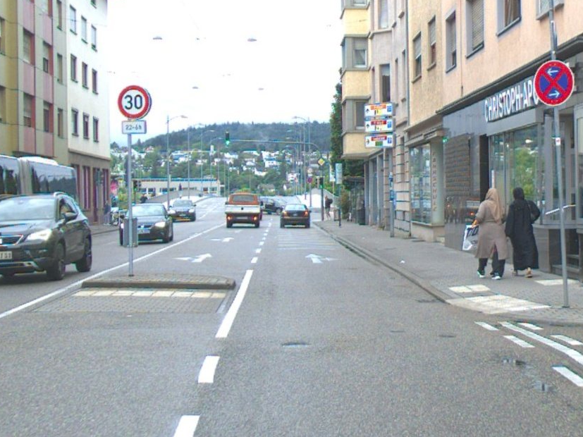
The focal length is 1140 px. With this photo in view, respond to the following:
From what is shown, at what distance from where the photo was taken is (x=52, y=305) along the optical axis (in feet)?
53.0

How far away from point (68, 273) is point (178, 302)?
6255 millimetres

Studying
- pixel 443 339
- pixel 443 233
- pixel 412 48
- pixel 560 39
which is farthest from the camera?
pixel 412 48

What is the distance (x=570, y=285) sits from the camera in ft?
57.4

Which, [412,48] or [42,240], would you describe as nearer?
[42,240]

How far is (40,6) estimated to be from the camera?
58.8m

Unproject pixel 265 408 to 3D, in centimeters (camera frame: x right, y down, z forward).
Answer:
(-18, 129, 827)

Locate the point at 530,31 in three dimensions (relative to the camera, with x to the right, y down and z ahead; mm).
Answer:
(4624, -3471, 21672)

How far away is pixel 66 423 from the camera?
7.96 m

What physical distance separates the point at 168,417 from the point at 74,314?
7.40m

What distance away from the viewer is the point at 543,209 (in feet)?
65.6

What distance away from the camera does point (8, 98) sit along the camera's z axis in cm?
5332

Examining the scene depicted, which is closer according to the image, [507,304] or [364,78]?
[507,304]

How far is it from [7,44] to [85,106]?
2068cm

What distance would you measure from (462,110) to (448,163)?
2419mm

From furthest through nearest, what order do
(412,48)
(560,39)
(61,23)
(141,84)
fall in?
(61,23) > (412,48) > (141,84) > (560,39)

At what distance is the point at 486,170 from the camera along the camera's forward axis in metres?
27.4

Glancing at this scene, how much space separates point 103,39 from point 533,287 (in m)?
68.3

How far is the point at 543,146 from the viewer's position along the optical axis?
66.7ft

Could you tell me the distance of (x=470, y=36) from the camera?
28900mm

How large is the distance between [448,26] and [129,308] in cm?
1894

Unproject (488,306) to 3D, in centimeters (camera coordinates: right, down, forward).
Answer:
(276, 118, 1578)

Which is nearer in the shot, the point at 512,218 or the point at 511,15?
the point at 512,218
